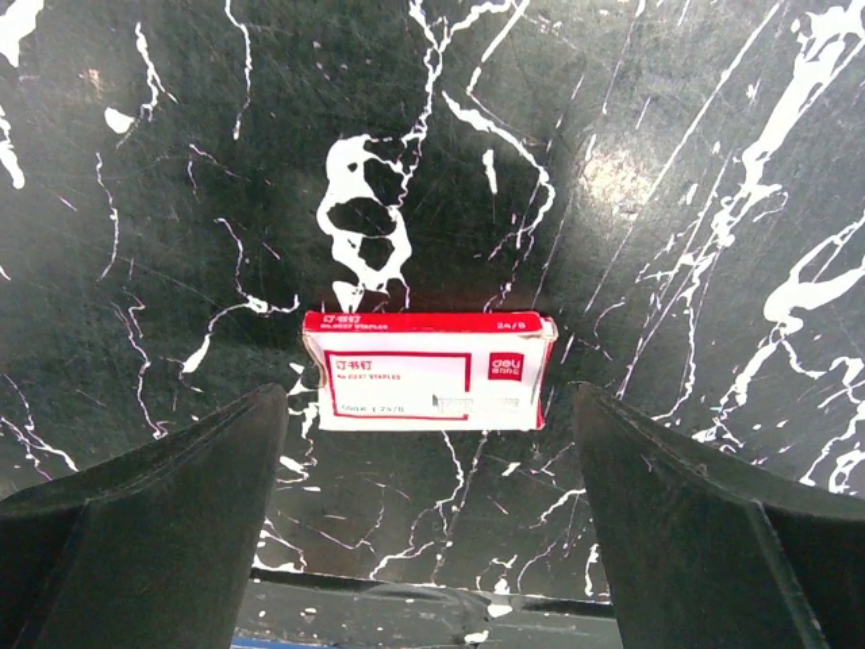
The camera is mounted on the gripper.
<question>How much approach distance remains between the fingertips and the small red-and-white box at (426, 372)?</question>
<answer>0.010 m</answer>
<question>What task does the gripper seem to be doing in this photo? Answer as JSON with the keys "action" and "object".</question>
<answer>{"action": "reaching to grasp or having just released", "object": "small box"}</answer>
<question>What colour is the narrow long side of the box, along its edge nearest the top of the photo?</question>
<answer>The narrow long side of the box is red.</answer>
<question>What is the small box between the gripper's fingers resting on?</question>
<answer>The small box is resting on a dark, marble-patterned surface.</answer>
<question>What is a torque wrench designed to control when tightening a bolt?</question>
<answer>The amount of turning force applied</answer>
